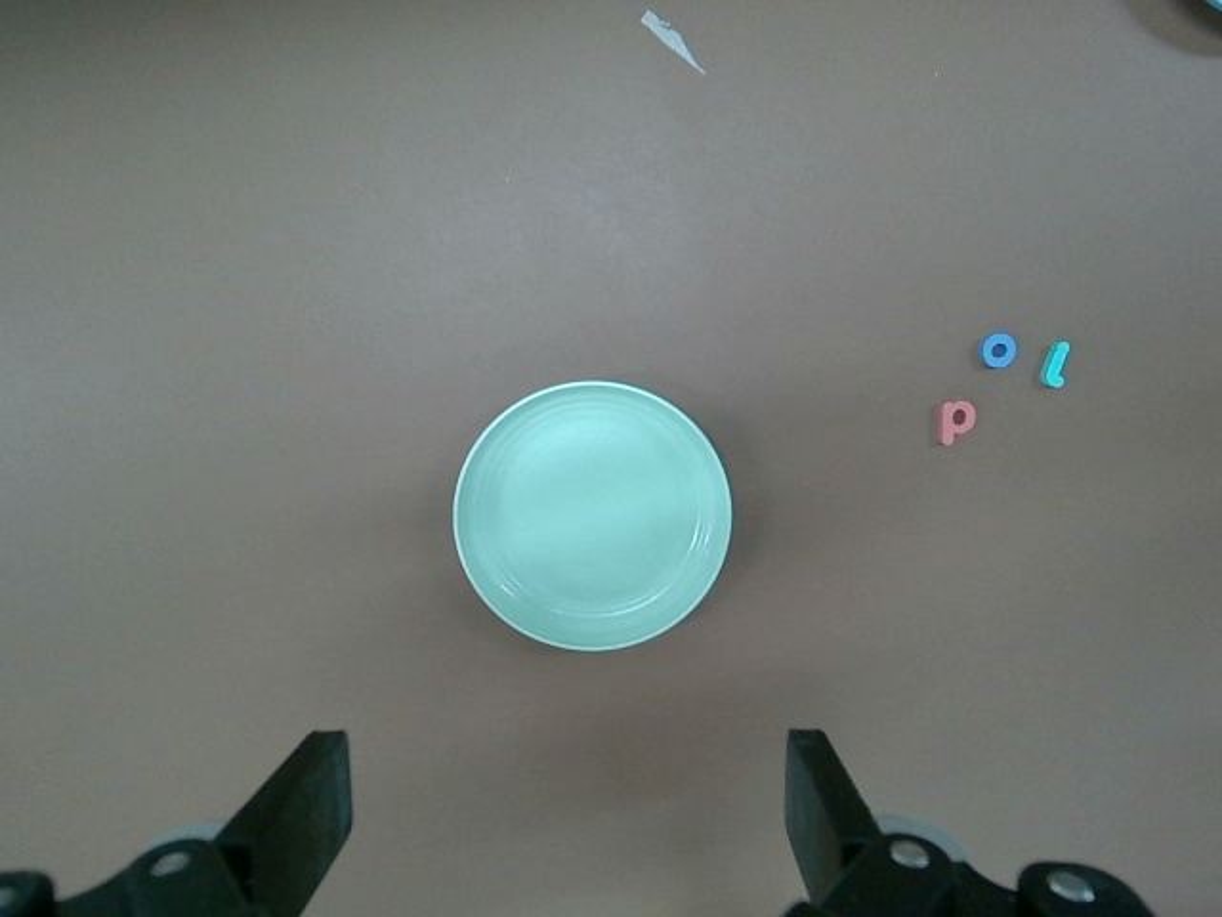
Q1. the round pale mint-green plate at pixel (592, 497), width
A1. I'd put it at 19.7 centimetres.

